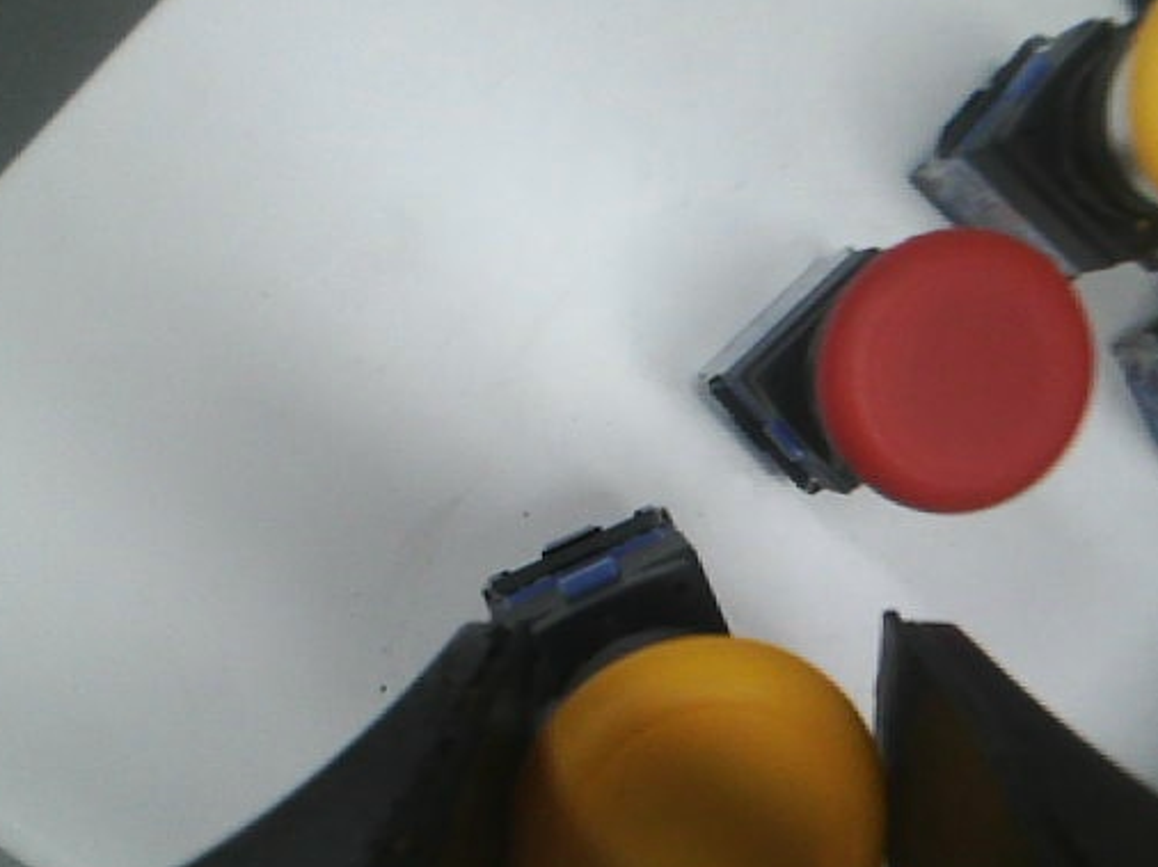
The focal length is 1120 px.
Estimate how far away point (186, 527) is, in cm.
19.9
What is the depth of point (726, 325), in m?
0.216
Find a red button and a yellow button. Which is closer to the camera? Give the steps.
Red button: pixel (955, 367), depth ≈ 14.5 cm
Yellow button: pixel (694, 847), depth ≈ 10.5 cm
Comparison: 10.5 < 14.5
Closer: yellow button
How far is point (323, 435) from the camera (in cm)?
20.2
